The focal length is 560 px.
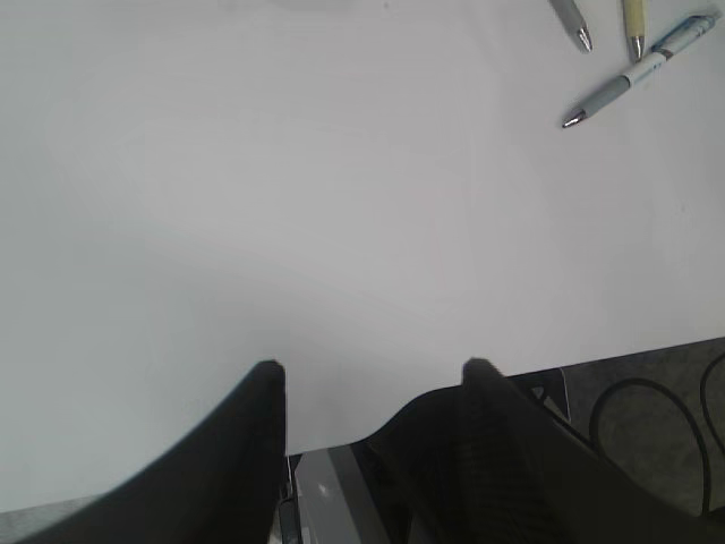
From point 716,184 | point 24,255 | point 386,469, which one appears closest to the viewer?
point 24,255

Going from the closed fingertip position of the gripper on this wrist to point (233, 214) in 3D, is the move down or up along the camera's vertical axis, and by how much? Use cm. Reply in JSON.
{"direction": "up", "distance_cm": 5.7}

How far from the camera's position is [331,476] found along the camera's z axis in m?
0.92

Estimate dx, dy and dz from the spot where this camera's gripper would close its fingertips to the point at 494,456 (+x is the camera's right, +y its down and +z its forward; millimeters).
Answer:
(20, 2, -27)

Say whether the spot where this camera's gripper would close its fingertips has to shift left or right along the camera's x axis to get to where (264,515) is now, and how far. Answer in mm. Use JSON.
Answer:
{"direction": "left", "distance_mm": 20}

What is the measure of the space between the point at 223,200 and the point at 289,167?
0.05m

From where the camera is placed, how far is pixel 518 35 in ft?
1.26

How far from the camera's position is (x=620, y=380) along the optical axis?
1.36 meters

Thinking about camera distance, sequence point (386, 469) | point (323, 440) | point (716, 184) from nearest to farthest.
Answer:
1. point (323, 440)
2. point (716, 184)
3. point (386, 469)

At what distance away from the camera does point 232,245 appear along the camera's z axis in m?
0.35

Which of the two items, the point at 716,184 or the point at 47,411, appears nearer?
the point at 47,411

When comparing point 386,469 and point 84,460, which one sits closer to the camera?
point 84,460

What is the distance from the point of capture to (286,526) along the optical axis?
100.9 centimetres

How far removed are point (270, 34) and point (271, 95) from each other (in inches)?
1.51

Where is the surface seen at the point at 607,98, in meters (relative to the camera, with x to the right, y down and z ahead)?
(0.168, -0.107, 0.385)

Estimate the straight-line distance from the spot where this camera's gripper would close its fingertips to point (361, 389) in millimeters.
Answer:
258

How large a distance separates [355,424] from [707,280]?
0.913 feet

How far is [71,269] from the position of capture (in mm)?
338

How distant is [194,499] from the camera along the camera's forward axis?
0.07m

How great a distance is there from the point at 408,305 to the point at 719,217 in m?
0.24

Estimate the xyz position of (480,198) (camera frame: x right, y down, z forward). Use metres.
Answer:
(0.081, -0.038, 0.382)

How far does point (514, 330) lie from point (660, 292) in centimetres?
11.5

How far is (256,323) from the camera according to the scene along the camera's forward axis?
35.8 cm

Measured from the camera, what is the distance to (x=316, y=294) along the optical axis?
0.36m

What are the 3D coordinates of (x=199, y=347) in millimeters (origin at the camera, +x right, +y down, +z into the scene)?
(-103, 59, 352)

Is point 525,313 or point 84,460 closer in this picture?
point 84,460

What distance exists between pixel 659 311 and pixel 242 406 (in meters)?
0.39
